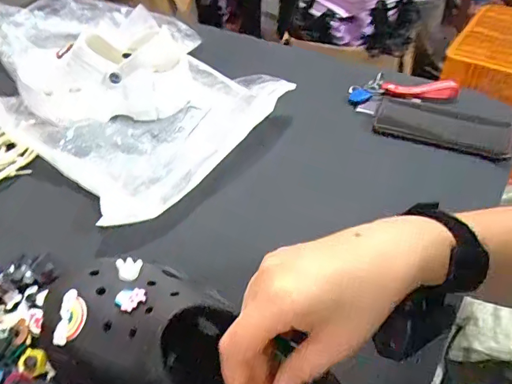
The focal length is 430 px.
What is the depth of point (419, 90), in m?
0.600
